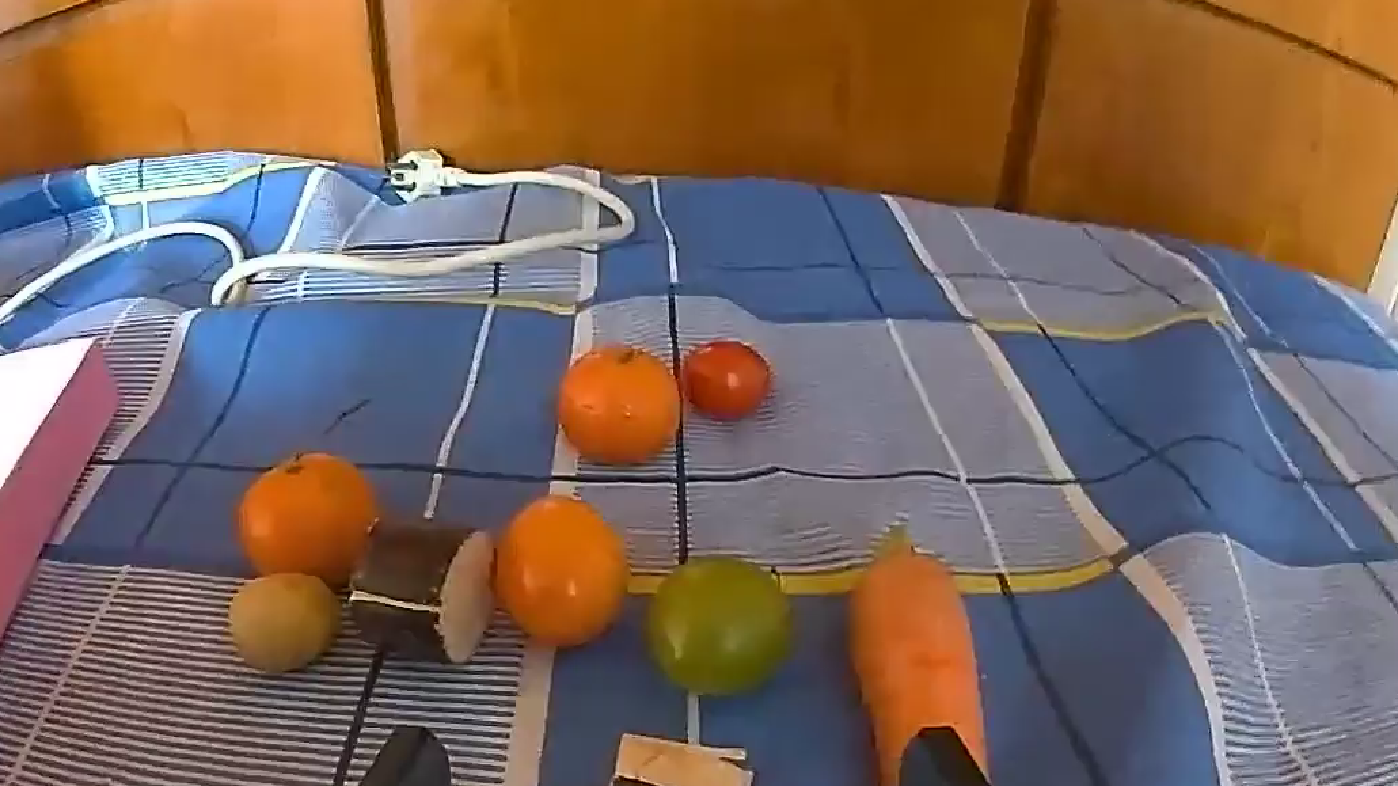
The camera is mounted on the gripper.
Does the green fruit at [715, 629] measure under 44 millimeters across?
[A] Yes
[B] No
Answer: A
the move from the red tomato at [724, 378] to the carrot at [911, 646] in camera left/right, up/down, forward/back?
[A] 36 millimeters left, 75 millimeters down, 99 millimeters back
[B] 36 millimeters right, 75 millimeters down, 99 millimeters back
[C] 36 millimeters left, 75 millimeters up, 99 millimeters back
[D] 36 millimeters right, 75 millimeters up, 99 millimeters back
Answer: B
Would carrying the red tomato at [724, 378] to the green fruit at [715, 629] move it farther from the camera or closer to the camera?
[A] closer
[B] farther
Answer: A
